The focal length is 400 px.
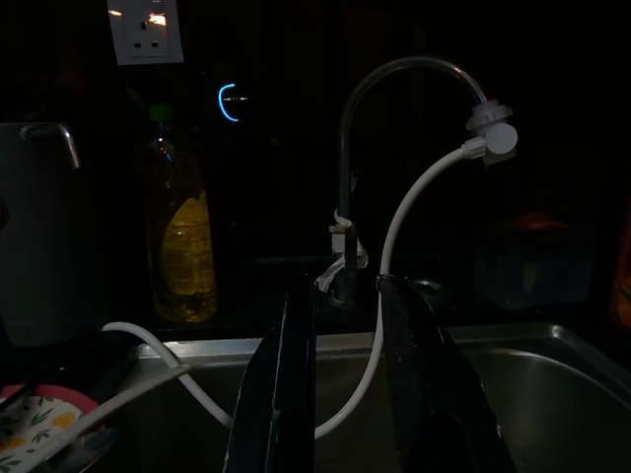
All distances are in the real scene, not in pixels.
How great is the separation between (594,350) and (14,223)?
0.62 m

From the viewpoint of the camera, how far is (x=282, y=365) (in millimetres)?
74

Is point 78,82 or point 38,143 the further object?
point 78,82

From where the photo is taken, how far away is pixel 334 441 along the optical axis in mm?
466

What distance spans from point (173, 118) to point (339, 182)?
203 mm

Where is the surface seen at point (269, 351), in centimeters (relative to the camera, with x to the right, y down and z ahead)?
(-0.9, 2.4, 7.9)

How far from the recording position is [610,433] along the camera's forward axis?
0.39 meters

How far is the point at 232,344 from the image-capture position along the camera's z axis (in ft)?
1.54

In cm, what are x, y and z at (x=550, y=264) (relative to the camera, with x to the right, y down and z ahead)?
(28.9, 4.7, 49.2)

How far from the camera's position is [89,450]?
264 mm

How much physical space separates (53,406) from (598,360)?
20.67 inches

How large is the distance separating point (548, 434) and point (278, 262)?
0.38 m

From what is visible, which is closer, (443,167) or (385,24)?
(443,167)

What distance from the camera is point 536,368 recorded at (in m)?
0.46

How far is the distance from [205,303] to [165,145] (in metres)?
0.20

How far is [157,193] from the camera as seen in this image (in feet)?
1.53

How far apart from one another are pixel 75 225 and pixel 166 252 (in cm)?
10.2

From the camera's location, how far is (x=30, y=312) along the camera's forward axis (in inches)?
16.58

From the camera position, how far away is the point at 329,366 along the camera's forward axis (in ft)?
1.54

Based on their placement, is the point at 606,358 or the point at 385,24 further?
the point at 385,24

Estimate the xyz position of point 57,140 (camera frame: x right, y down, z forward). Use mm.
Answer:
(-257, -86, 398)
